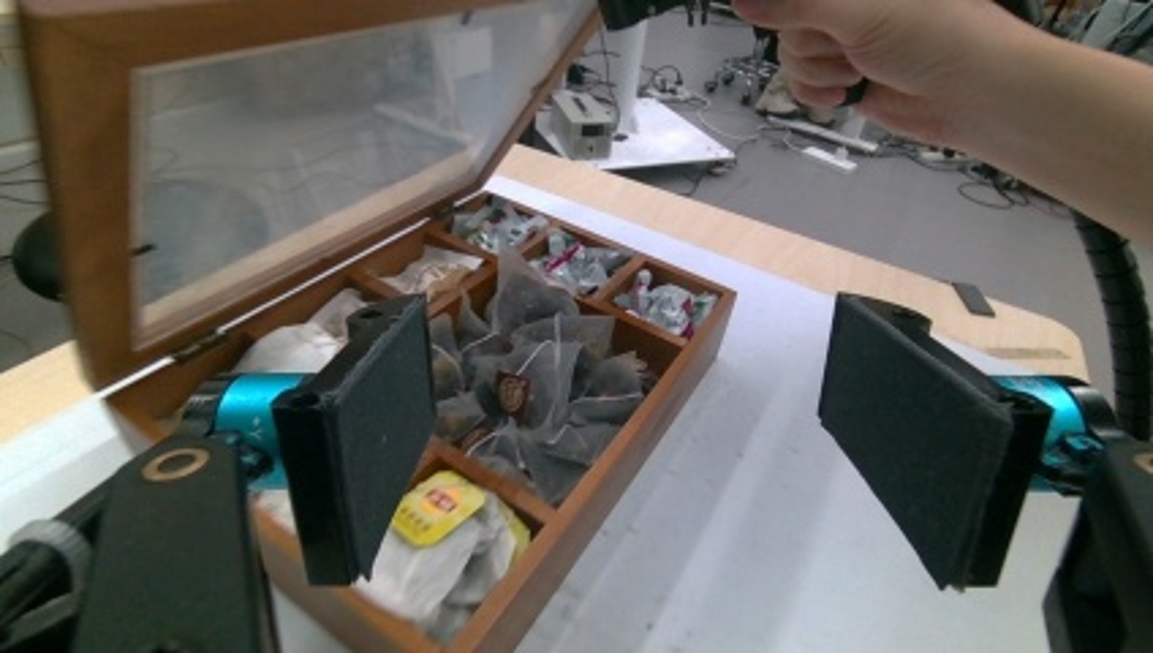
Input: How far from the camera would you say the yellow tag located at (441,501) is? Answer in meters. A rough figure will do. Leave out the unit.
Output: 0.22
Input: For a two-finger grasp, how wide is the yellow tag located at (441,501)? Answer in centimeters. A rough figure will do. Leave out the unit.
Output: 3
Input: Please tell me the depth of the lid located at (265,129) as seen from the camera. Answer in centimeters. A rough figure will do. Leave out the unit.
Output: 19
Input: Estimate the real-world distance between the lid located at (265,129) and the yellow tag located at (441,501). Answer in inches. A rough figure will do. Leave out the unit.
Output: 6
